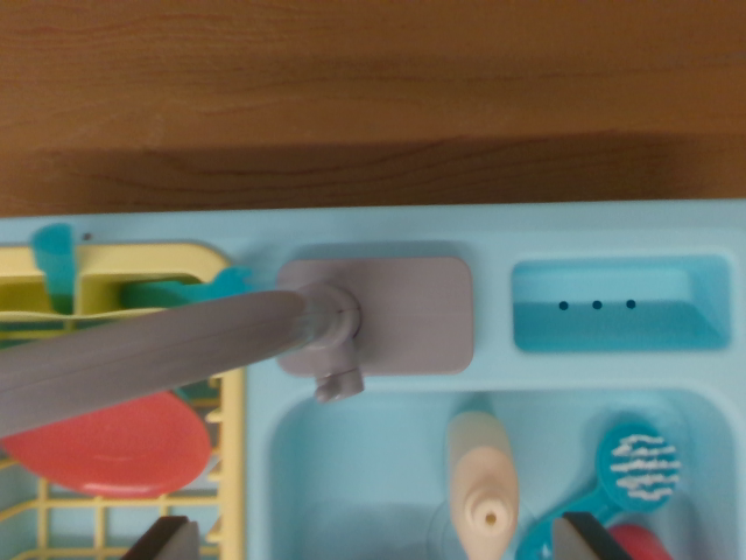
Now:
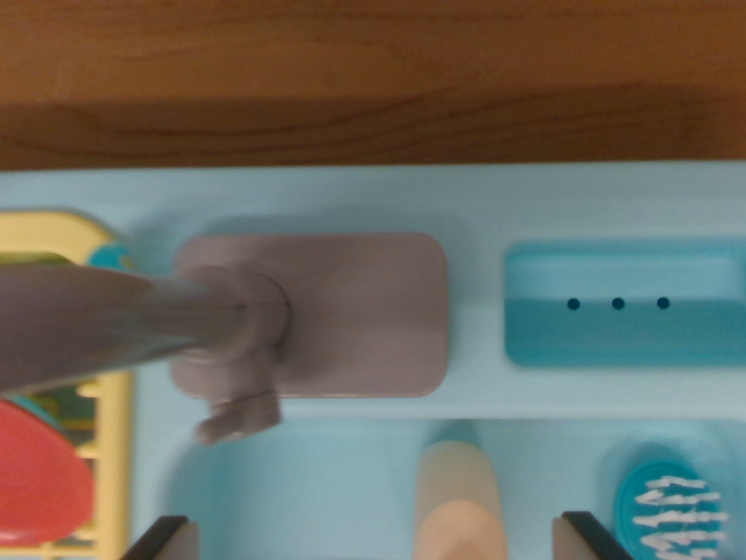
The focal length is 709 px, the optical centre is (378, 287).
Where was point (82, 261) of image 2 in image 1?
[210, 281]
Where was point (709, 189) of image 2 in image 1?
[660, 222]
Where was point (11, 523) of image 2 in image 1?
[138, 478]
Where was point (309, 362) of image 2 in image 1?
[375, 350]
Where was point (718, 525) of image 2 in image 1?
[674, 471]
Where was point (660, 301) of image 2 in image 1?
[628, 303]
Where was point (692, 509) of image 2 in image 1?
[654, 458]
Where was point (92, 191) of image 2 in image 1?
[211, 228]
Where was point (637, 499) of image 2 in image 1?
[612, 452]
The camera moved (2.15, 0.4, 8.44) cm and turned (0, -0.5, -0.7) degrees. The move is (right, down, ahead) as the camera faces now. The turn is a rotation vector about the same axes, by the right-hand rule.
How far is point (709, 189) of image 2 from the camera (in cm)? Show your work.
Same point in image 1: (660, 222)
Lens distortion: small
Without the rotation = (660, 222) rotated by (0, 0.5, 0.7) degrees = (668, 225)
Disparity in x = 668 − 709 = -41 px
Pixels from centre = 668 − 378 = 290 px
Depth = (focal length × move right − pixels from centre × move ahead) ÷ disparity = (709 × 2.15 − 290 × 8.44) ÷ (-41) = (1524.35 − 2447.6) ÷ (-41) = -923.25 ÷ (-41) = 22.5 cm
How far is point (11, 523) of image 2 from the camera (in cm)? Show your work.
Same point in image 1: (138, 478)
Lens distortion: small
Without the rotation = (138, 478) rotated by (0, 0.5, 0.7) degrees = (143, 475)
Disparity in x = 143 − 11 = 132 px
Pixels from centre = 143 − 378 = -235 px
Depth = (focal length × move right − pixels from centre × move ahead) ÷ disparity = (709 × 2.15 − (-235) × 8.44) ÷ 132 = (1524.35 − (-1983.4)) ÷ 132 = 3507.75 ÷ 132 = 26.6 cm
